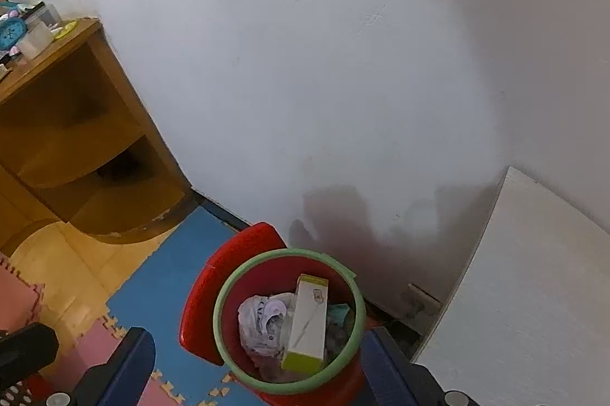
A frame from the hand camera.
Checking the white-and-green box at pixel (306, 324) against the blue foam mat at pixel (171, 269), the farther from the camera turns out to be the blue foam mat.
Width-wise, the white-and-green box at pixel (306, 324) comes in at 0.05 m.
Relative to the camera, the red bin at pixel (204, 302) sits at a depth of 0.55 m.
